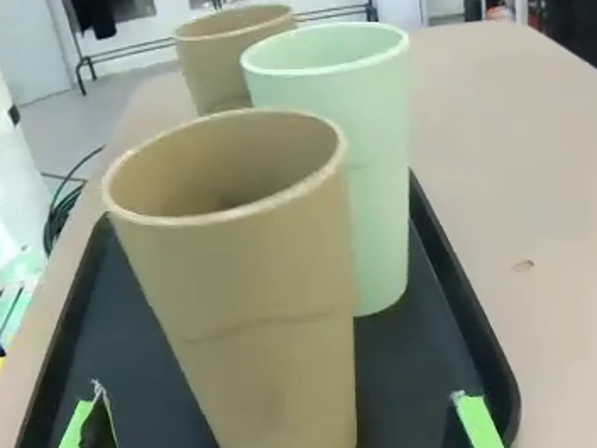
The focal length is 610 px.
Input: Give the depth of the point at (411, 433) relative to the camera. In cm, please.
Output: about 28.1 cm
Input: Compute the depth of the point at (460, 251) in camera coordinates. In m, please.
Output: about 0.409 m
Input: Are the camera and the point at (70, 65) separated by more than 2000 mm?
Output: yep
